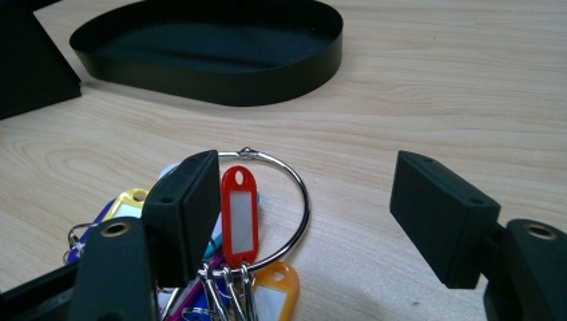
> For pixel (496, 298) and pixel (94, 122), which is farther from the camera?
pixel (94, 122)
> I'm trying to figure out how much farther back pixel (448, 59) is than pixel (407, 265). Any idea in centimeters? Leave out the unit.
11.7
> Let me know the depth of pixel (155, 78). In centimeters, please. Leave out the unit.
24.6
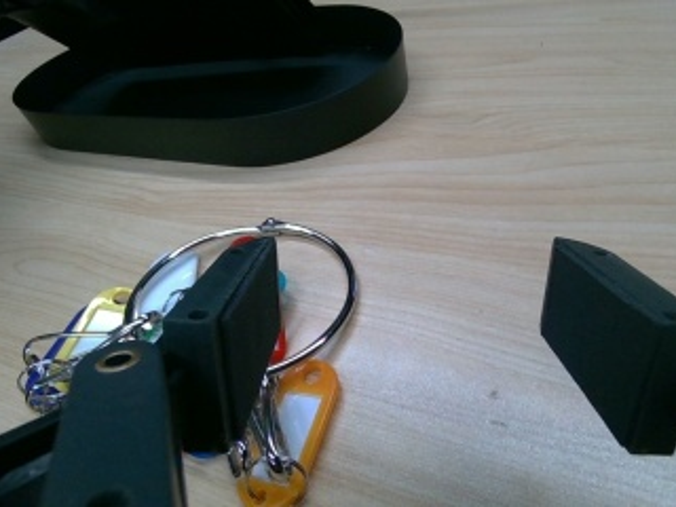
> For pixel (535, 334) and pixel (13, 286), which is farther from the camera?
pixel (13, 286)
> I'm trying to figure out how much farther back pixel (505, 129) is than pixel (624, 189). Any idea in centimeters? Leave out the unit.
4.8
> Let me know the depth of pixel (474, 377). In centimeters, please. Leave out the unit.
14.1
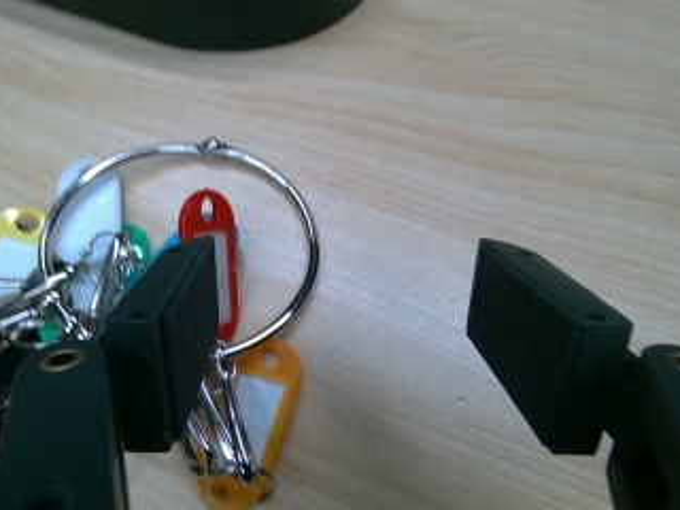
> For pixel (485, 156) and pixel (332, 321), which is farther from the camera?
pixel (485, 156)
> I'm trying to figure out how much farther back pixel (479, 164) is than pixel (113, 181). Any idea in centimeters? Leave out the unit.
2.5
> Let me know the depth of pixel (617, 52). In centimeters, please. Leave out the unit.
22.0
